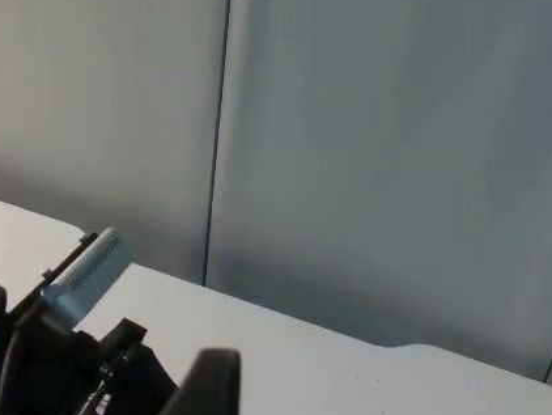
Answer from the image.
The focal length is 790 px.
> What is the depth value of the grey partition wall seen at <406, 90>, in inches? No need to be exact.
approximately 29 inches
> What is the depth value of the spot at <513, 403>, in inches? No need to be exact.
approximately 31 inches
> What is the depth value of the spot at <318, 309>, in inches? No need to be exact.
approximately 36 inches
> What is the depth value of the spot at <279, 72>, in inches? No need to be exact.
approximately 31 inches
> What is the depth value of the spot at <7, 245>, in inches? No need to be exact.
approximately 35 inches
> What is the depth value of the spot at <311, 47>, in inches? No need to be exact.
approximately 30 inches
